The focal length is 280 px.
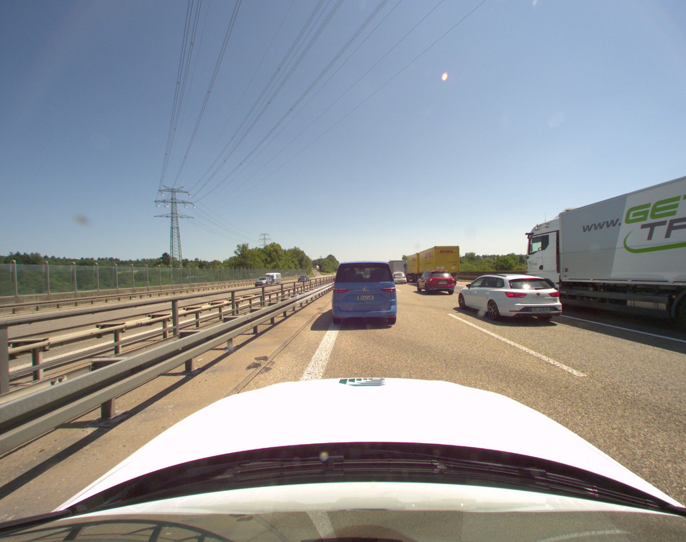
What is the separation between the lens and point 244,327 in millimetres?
5415

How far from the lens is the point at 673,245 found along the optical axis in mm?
6265

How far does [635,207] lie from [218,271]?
168 ft

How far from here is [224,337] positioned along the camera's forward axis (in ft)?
15.1

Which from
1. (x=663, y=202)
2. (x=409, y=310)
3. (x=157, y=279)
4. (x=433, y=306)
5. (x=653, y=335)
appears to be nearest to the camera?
(x=653, y=335)

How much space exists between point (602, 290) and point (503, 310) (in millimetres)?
3877

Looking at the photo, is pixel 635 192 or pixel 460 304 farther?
pixel 460 304

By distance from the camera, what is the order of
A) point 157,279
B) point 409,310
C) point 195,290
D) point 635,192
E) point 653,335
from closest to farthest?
point 653,335 < point 635,192 < point 409,310 < point 157,279 < point 195,290

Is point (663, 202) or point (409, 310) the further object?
point (409, 310)

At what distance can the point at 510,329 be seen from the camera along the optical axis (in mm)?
6983

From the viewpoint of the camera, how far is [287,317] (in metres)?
9.22

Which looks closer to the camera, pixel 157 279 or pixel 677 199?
pixel 677 199

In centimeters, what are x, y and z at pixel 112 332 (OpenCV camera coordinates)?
(-468, 125, 600)

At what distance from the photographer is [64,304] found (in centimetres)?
2393

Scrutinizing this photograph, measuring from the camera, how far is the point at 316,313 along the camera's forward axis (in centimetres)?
1036

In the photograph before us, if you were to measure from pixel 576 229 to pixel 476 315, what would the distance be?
4546 mm

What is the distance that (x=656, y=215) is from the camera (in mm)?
6635

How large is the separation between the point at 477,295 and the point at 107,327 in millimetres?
10117

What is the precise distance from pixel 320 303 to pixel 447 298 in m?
7.34

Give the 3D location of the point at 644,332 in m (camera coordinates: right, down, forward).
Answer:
(7.26, 1.45, 6.35)

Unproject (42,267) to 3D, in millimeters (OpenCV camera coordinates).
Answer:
(-22751, -228, 22658)

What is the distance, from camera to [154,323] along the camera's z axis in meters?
7.17

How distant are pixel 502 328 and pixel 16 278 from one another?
101 ft
